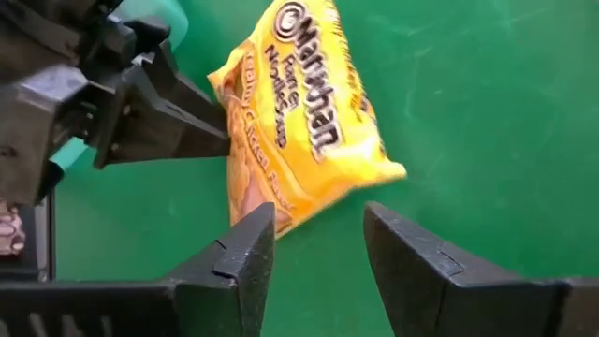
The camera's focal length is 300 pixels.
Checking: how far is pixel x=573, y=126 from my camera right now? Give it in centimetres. 14 cm.
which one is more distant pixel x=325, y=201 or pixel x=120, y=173 Pixel x=120, y=173.
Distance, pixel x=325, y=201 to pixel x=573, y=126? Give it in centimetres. 12 cm.
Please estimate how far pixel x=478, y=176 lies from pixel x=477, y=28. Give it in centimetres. 8 cm.
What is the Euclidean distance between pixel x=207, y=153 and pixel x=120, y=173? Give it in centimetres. 15 cm.
